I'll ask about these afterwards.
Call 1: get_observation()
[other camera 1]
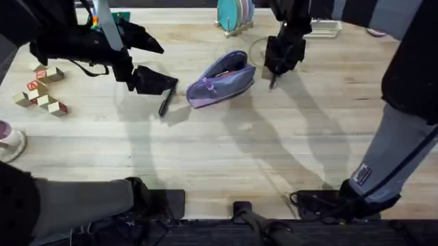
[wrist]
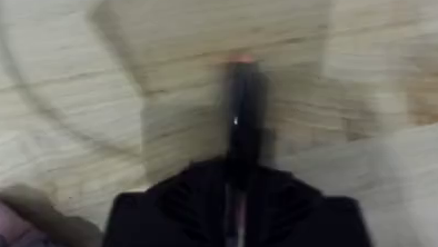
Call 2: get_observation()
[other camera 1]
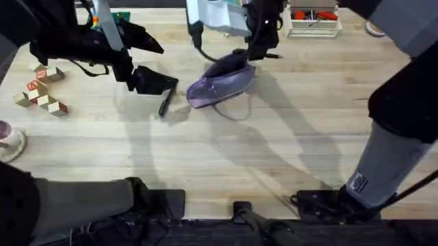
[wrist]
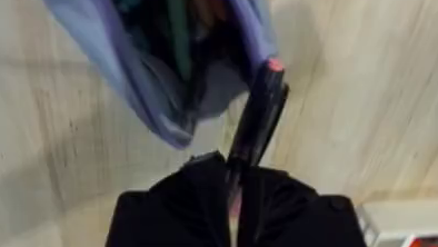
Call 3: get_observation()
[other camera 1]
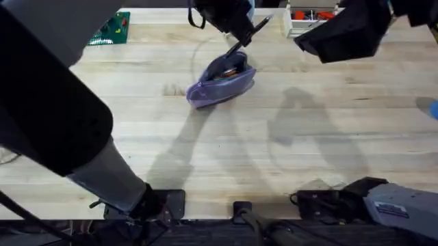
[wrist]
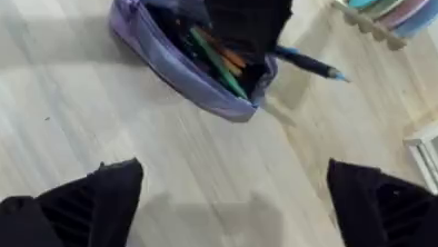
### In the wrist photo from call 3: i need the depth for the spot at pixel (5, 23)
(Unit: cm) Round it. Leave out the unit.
51

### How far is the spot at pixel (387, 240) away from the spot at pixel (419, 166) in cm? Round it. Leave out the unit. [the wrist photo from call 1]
5

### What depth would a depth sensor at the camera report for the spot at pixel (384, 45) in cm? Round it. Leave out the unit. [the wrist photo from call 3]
60

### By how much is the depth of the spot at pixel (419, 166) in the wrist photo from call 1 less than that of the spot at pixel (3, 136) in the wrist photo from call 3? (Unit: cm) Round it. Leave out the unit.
29

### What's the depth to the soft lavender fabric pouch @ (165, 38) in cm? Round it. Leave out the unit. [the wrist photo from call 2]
24

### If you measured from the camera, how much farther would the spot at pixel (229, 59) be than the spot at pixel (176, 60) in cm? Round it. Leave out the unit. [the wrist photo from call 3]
8

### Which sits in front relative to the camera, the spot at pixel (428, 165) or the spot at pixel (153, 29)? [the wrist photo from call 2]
spot at pixel (153, 29)

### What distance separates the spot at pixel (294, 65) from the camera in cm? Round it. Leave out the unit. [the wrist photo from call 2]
30

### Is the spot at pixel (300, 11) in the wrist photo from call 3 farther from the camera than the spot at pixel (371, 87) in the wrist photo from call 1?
yes

